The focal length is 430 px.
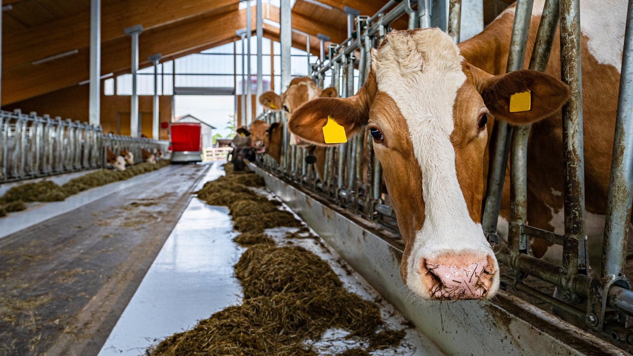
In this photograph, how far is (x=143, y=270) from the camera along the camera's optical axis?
3183 millimetres

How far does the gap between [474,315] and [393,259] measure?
26.5 inches

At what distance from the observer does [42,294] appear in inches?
102

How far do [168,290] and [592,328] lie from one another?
2246 millimetres

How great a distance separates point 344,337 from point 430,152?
108 cm

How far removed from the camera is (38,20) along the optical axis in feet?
56.3

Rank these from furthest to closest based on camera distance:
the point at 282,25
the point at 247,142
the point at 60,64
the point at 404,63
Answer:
1. the point at 60,64
2. the point at 247,142
3. the point at 282,25
4. the point at 404,63

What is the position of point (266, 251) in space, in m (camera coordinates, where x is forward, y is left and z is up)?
(3.12, 0.37, -0.54)

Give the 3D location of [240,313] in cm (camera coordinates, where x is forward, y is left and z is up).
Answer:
(216, 39, -68)

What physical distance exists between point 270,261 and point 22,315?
141 centimetres

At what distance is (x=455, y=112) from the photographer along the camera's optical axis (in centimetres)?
141

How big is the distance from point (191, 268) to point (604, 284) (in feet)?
8.61

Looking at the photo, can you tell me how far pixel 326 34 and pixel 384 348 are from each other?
2172 centimetres

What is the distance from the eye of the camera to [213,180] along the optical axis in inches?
365

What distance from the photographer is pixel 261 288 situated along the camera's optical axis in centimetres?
252

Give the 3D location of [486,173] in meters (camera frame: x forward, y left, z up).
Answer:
(1.93, -0.76, 0.02)

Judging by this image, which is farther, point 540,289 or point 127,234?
point 127,234

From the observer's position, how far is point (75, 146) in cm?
1060

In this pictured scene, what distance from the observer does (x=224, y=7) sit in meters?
23.8

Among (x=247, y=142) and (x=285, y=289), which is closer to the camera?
(x=285, y=289)

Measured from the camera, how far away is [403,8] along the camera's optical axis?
2721 mm

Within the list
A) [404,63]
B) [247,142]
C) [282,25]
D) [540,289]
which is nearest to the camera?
[404,63]

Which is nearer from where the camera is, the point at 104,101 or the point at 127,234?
the point at 127,234
